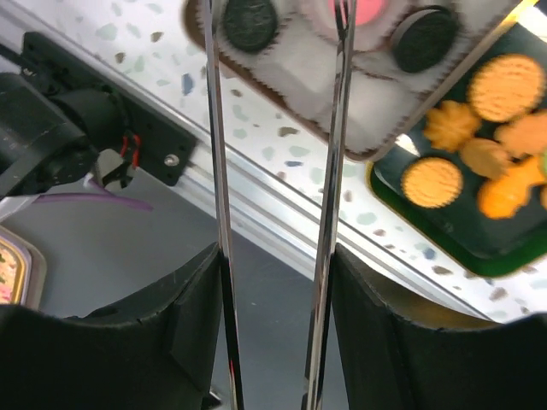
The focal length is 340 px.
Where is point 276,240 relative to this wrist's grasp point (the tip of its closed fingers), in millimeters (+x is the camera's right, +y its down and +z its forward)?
(-3, 17, 243)

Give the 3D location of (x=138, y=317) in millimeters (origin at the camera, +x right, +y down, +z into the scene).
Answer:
(-29, 22, 68)

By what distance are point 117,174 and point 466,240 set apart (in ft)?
1.28

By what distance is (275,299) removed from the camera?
1.441 ft

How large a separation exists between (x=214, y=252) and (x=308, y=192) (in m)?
0.24

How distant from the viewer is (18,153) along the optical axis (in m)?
0.23

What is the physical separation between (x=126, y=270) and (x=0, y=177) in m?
0.28

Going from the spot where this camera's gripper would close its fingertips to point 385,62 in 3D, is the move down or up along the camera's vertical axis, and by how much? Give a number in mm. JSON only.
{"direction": "up", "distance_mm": 133}

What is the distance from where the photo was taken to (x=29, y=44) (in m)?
0.33

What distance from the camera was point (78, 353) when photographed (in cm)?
4.5

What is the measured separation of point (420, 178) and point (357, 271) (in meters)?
0.22

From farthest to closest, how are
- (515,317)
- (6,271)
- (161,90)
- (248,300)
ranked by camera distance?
1. (6,271)
2. (248,300)
3. (515,317)
4. (161,90)

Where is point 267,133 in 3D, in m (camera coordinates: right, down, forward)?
(-0.013, -0.076, 0.333)

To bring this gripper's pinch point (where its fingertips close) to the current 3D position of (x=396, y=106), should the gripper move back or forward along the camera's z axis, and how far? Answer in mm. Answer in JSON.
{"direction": "forward", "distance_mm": 127}

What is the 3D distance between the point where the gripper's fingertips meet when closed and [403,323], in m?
0.09

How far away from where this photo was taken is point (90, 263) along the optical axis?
0.50 m

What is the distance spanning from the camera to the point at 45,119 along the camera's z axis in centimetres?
24.7

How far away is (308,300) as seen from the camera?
1.400 ft

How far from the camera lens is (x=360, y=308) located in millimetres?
93

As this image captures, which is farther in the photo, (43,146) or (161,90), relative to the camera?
(161,90)

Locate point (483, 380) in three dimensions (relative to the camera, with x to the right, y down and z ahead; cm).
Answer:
(2.7, 2.3, 4.4)

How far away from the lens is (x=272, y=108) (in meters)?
0.32

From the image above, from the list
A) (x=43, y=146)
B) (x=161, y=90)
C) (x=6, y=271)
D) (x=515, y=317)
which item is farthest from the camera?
(x=6, y=271)

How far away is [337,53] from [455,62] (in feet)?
0.28

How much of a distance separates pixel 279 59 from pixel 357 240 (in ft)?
0.66

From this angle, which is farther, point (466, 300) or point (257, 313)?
point (257, 313)

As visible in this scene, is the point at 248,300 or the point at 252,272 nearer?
the point at 252,272
